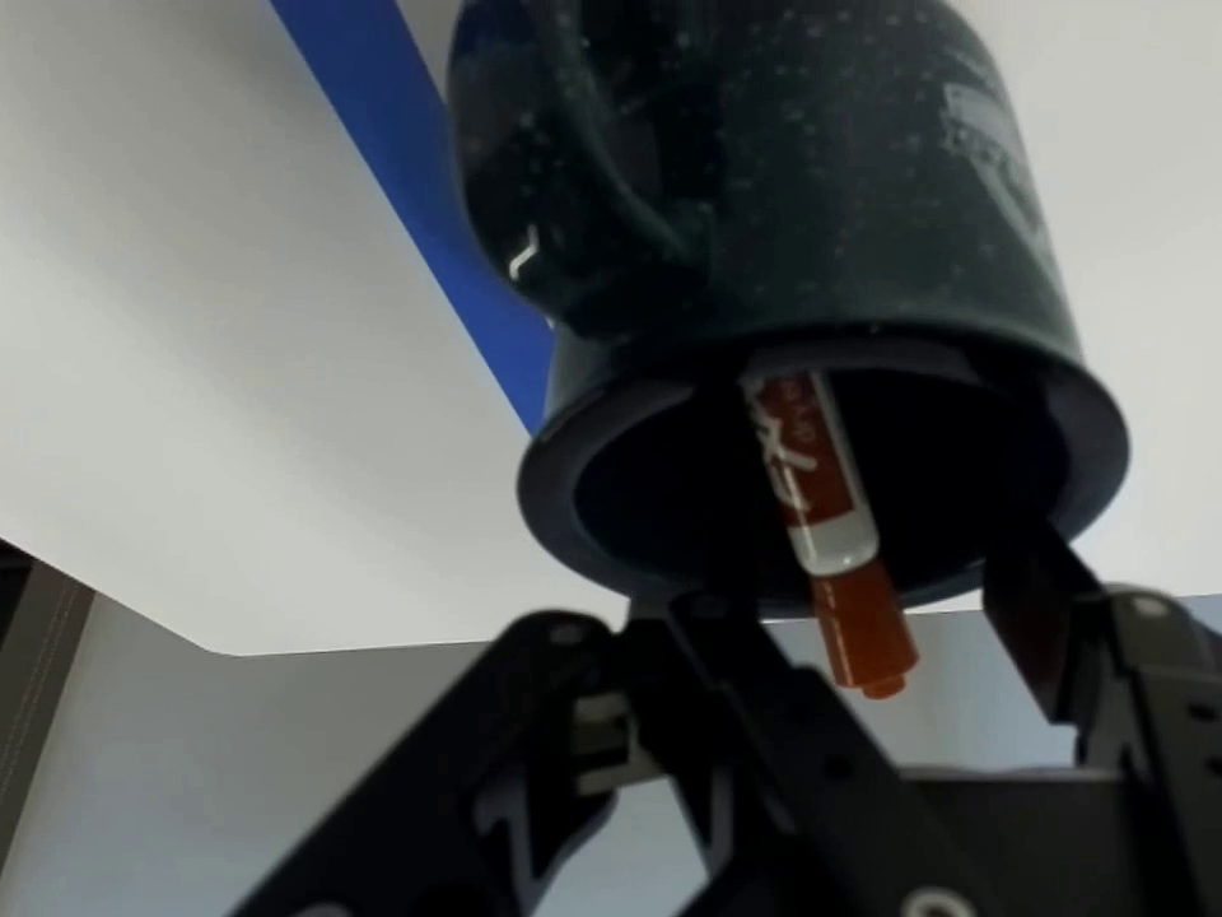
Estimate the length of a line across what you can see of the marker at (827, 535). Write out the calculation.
Actual size: about 1.6 cm
Opposite edges: (793, 547), (873, 520)
Apparent size = sqrt((873 - 793)^2 + (547 - 520)^2) = 84 px
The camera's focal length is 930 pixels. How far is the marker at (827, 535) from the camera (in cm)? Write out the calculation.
Depth = focal length * actual size / apparent size = 930 * 1.6 / 84 = 17.7 cm
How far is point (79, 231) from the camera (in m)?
0.231
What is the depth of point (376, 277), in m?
0.245
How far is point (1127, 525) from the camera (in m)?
0.364
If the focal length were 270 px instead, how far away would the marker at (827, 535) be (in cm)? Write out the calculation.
Depth = focal length * actual size / apparent size = 270 * 1.6 / 84 = 5.1 cm
